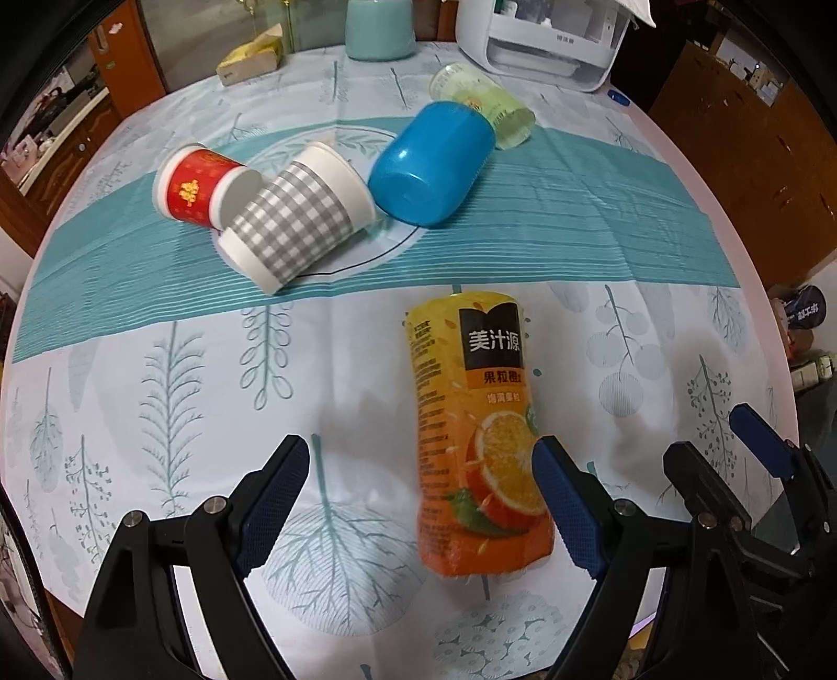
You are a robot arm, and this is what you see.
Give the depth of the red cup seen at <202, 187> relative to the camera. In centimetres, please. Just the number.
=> 16.8
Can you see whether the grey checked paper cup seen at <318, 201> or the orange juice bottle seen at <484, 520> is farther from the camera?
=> grey checked paper cup
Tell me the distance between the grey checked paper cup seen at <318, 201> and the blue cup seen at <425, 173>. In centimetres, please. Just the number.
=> 7.0
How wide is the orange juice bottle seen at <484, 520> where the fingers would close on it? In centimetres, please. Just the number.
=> 5.1
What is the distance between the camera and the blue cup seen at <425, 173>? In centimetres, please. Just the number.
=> 18.0
